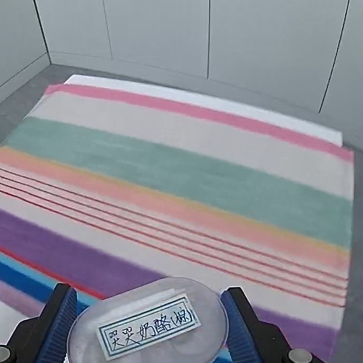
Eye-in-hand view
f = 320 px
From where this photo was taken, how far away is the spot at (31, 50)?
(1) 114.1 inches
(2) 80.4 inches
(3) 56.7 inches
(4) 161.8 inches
(3)

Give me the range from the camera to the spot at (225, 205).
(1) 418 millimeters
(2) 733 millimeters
(1)

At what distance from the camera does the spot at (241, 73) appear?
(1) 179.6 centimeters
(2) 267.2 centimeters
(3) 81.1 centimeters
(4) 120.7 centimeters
(4)

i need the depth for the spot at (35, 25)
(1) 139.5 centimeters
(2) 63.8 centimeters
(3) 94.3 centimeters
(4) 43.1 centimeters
(1)

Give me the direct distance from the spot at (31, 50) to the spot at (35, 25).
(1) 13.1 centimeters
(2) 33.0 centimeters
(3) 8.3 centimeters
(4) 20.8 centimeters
(1)

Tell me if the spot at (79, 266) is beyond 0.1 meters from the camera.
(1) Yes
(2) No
(1)

